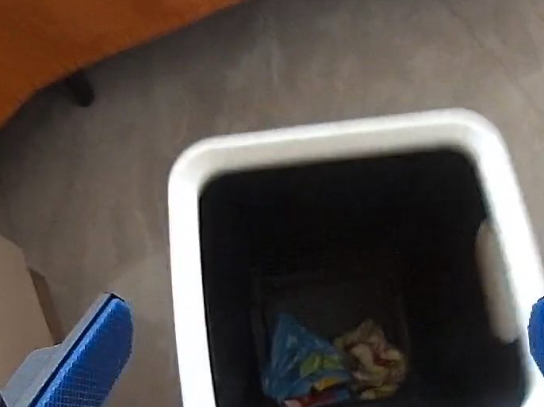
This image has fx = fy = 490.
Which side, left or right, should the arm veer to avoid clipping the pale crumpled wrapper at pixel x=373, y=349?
Left

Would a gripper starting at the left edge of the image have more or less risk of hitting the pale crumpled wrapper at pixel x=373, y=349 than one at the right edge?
Less

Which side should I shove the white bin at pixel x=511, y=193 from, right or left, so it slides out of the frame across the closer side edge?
Left

